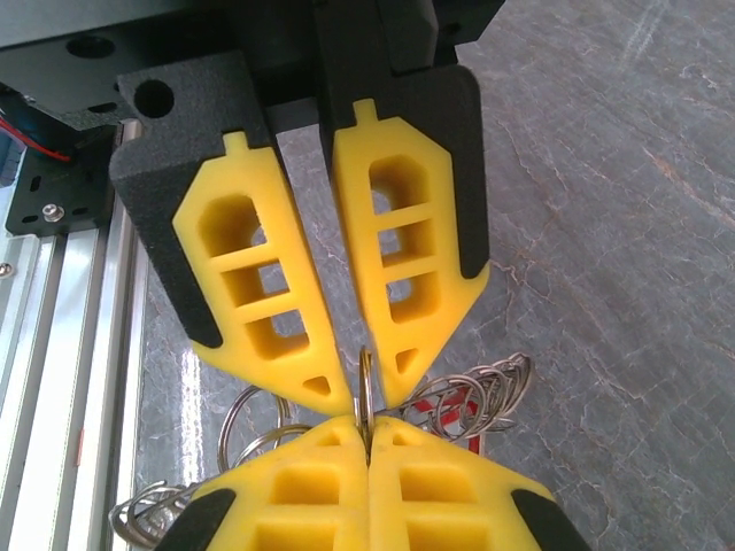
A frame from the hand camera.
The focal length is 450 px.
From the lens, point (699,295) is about 28.9cm away.
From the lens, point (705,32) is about 43.8cm away.
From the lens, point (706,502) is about 22.8cm away.
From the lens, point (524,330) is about 27.9cm away.
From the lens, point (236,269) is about 8.6cm away.
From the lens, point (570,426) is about 24.8cm away.
